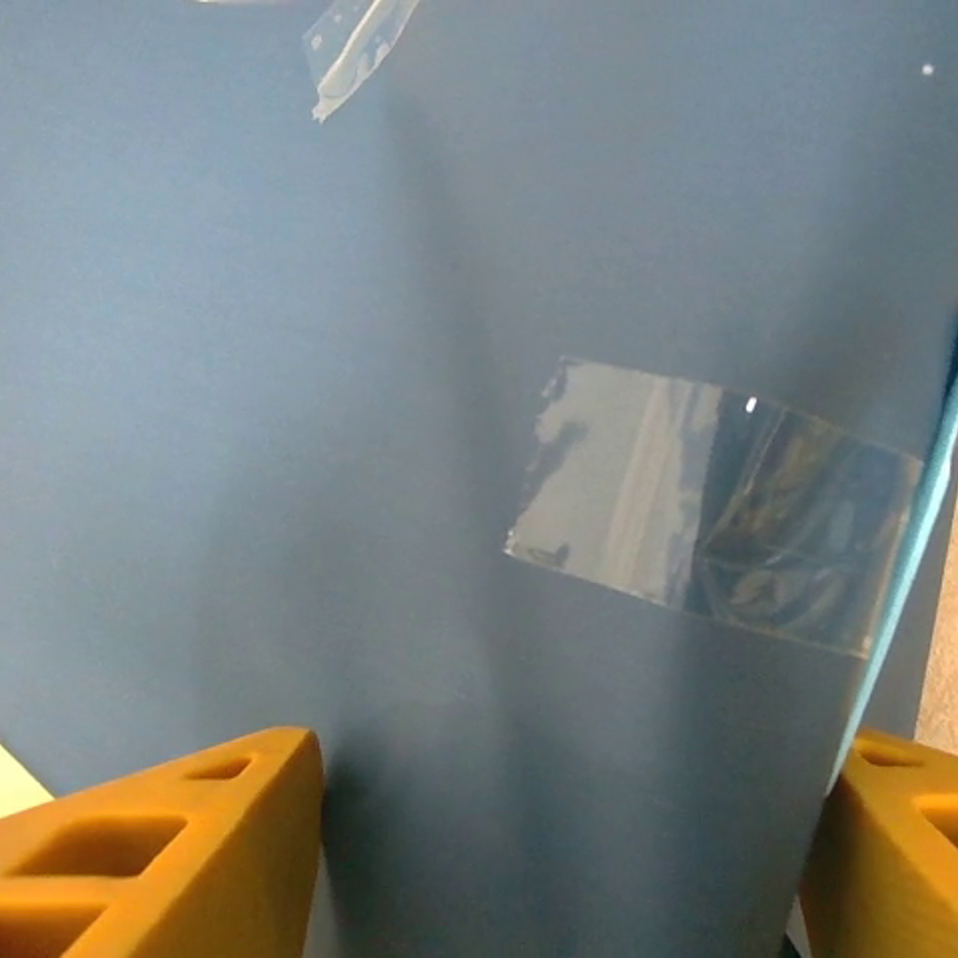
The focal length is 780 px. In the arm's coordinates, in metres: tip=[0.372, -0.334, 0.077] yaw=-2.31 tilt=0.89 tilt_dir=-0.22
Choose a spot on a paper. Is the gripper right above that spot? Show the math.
Paper: pixel (314, 400)
Going straight down, the gripper lands at: (549, 757)
Offset right in the image ≈ -0.029 m
Offset up in the image ≈ 0.047 m
Image right, in the arm's axes = (cos(yaw), sin(yaw)) = (cos(-2.31), sin(-2.31)) = (-0.674, -0.739)
Image up, in the arm's axes = (-sin(yaw), cos(yaw)) = (0.739, -0.674)
Move = offset right × image right + offset up × image up = -0.029 × (-0.674, -0.739) + 0.047 × (0.739, -0.674) = (0.054, -0.010) m
Goal = tip + move = (0.372, -0.334) + (0.054, -0.010) = (0.426, -0.344) m
Length of the move = √(0.054² + (-0.010)²) = 0.055 m
Lined up (within 0.02 m)? 0.055 ≥ 0.02, so no
